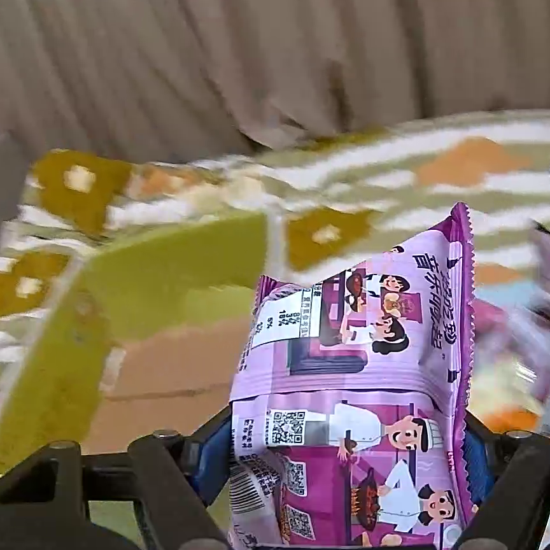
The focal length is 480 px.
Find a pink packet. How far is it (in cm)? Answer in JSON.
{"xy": [349, 391], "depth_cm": 11.4}
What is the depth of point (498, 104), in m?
1.358
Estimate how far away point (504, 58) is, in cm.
125.6
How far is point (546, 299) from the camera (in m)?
0.367
